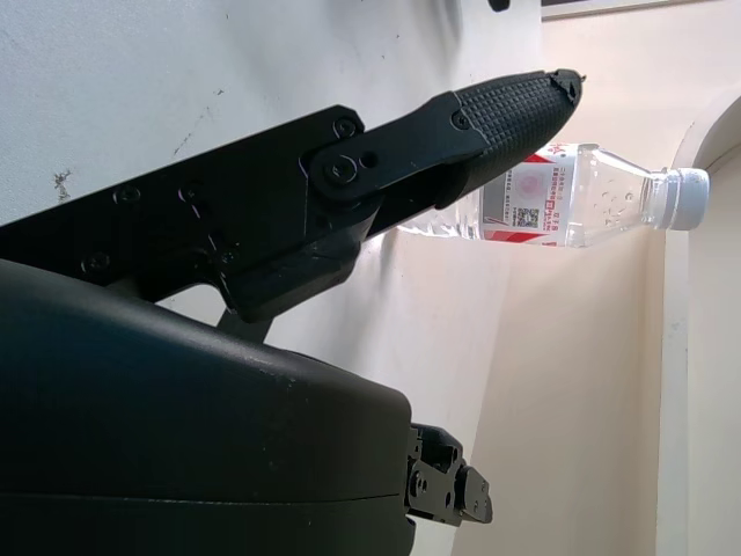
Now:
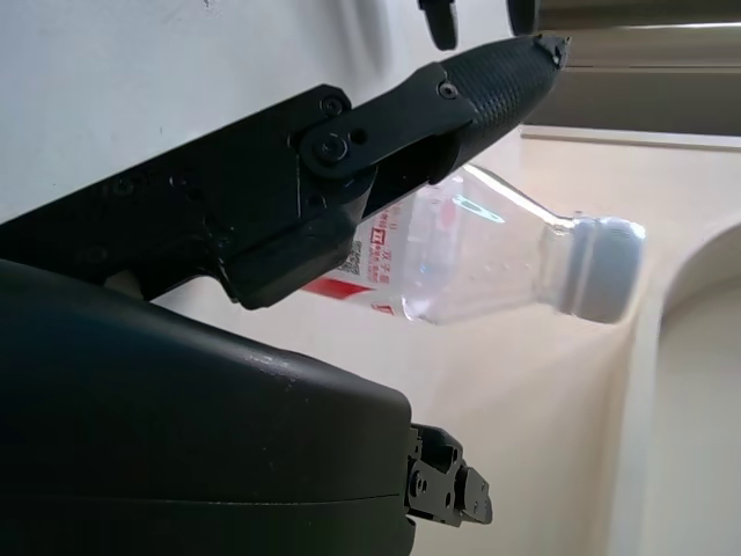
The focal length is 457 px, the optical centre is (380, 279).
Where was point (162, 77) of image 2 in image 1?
[372, 121]
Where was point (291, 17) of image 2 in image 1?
[416, 41]
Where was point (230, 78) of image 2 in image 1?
[395, 103]
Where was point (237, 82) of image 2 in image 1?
[398, 104]
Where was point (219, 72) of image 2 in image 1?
[391, 103]
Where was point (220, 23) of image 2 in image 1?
[389, 69]
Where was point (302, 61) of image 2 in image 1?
[423, 69]
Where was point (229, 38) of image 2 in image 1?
[393, 76]
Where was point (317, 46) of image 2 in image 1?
[428, 52]
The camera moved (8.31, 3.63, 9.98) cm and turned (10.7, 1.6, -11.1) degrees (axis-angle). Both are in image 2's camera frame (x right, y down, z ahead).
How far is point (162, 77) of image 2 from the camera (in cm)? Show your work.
In image 1: (372, 121)
Lens distortion: small
Corrected for the turn = (372, 121) rotated by (-10.7, -1.6, 11.1) degrees = (381, 211)
Disparity in x = 381 - 162 = 219 px
Pixels from centre = 381 - 380 = 1 px
Depth = (focal length * move right - pixels from centre * move ahead) / disparity = (457 * 8.31 - 1 * 9.98) / 219 = (3797.67 - 9.98) / 219 = 3787.69 / 219 = 17.3 cm
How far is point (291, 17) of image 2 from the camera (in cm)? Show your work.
In image 1: (416, 41)
Lens distortion: small
Corrected for the turn = (416, 41) rotated by (-10.7, -1.6, 11.1) degrees = (435, 150)
Disparity in x = 435 - 291 = 144 px
Pixels from centre = 435 - 380 = 55 px
Depth = (focal length * move right - pixels from centre * move ahead) / disparity = (457 * 8.31 - 55 * 9.98) / 144 = (3797.67 - 548.9) / 144 = 3248.77 / 144 = 22.6 cm
